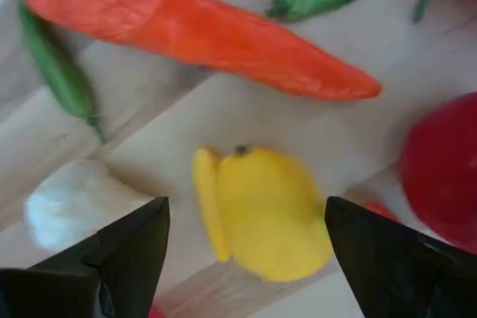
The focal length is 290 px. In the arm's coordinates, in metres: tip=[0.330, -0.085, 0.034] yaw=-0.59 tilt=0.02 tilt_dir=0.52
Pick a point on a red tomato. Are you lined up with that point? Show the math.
Red tomato: at (458, 177)
Spot straight below the gripper: (246, 200)
Gap right in the picture ~ 0.070 m
Gap up in the picture ~ 0.017 m
Picture right, in the arm's axes = (cos(yaw), sin(yaw)) = (cos(-0.59), sin(-0.59)) = (0.831, -0.556)
Picture up, in the arm's axes = (-sin(yaw), cos(yaw)) = (0.556, 0.831)
Move = gap right * picture right + gap up * picture up = 0.070 * (0.831, -0.556) + 0.017 * (0.556, 0.831) = (0.068, -0.025) m
New position = tip + move = (0.330, -0.085) + (0.068, -0.025) = (0.398, -0.110) m
Distance to move = sqrt(0.068**2 + (-0.025)**2) = 0.072 m
Lined up (within 0.02 m)? 0.072 >= 0.02, so no
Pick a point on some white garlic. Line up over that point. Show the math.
White garlic: at (69, 209)
Spot straight below the gripper: (246, 200)
Gap right in the picture ~ -0.076 m
Gap up in the picture ~ -0.007 m
Picture right, in the arm's axes = (cos(yaw), sin(yaw)) = (cos(-0.59), sin(-0.59)) = (0.831, -0.556)
Picture up, in the arm's axes = (-sin(yaw), cos(yaw)) = (0.556, 0.831)
Move = gap right * picture right + gap up * picture up = -0.076 * (0.831, -0.556) + (-0.007) * (0.556, 0.831) = (-0.067, 0.036) m
New position = tip + move = (0.330, -0.085) + (-0.067, 0.036) = (0.263, -0.049) m
Distance to move = sqrt((-0.067)**2 + 0.036**2) = 0.076 m
Lined up before moving (within 0.02 m)? 0.076 >= 0.02, so no
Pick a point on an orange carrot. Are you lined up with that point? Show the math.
Orange carrot: at (200, 33)
Spot straight below the gripper: (246, 200)
Gap right in the picture ~ -0.018 m
Gap up in the picture ~ 0.064 m
Picture right, in the arm's axes = (cos(yaw), sin(yaw)) = (cos(-0.59), sin(-0.59)) = (0.831, -0.556)
Picture up, in the arm's axes = (-sin(yaw), cos(yaw)) = (0.556, 0.831)
Move = gap right * picture right + gap up * picture up = -0.018 * (0.831, -0.556) + 0.064 * (0.556, 0.831) = (0.021, 0.063) m
New position = tip + move = (0.330, -0.085) + (0.021, 0.063) = (0.351, -0.022) m
Distance to move = sqrt(0.021**2 + 0.063**2) = 0.066 m
Lined up (within 0.02 m)? 0.066 >= 0.02, so no
